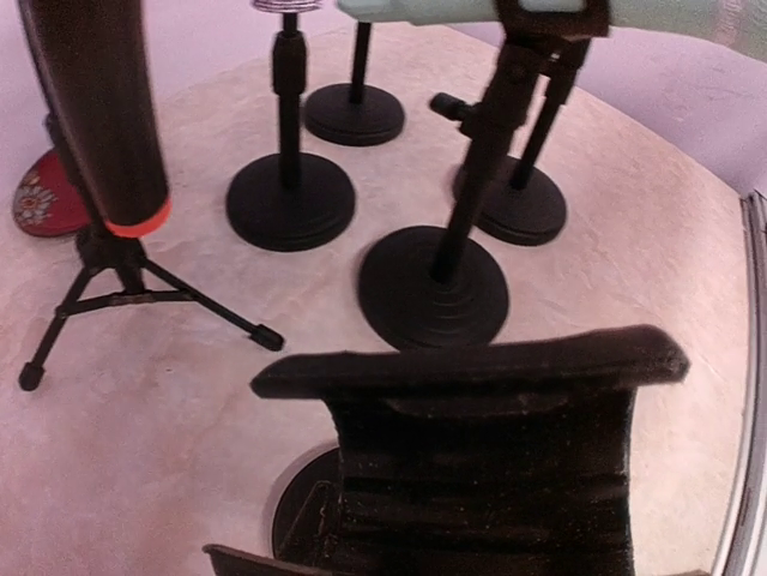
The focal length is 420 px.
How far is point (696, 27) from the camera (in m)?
0.111
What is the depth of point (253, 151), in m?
0.384
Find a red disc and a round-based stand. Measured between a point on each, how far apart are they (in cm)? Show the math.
Red disc: at (49, 209), depth ~ 29.9 cm
Round-based stand: at (414, 311), depth ~ 28.3 cm
Offset in the image plane ~ 33.8 cm
Depth offset = 29.9 - 28.3 = 1.6 cm
Straight-line distance = sqrt(offset in the image plane**2 + depth offset**2) = sqrt(33.8**2 + 1.6**2) = 33.8 cm
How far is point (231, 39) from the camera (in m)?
0.450
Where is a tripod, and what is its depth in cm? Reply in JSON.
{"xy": [102, 251], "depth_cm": 20.8}
